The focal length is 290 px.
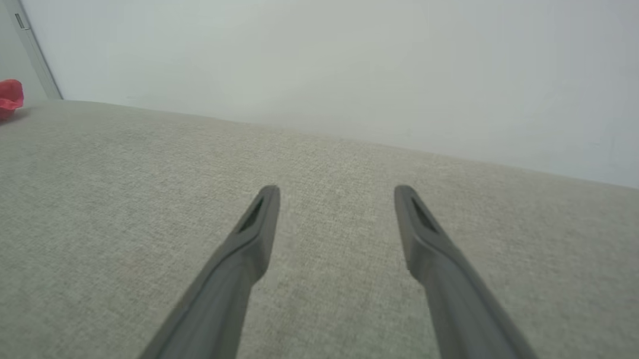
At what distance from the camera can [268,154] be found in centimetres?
25.5

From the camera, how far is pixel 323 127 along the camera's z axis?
0.518 meters

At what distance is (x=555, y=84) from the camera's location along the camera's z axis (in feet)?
1.160

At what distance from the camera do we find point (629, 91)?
0.324m

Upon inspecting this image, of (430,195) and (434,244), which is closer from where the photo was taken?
(434,244)

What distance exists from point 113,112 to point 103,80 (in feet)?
1.433

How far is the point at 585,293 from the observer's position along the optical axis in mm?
126

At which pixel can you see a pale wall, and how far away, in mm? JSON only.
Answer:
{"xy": [370, 44], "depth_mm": 422}

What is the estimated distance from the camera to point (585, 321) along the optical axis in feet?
0.373

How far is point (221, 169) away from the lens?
0.229m

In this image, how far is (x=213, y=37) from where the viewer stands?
0.522 metres

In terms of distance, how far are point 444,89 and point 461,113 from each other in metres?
0.045

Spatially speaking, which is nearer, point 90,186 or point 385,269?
point 385,269

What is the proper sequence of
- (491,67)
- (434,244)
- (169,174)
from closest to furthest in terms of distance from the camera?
(434,244) < (169,174) < (491,67)

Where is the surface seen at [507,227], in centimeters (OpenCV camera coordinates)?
(11.3, 2.9, 16.7)

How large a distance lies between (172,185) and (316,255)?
0.123m

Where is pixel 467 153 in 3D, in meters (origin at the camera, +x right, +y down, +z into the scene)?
(0.231, -0.040, 0.438)

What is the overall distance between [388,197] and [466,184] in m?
0.069
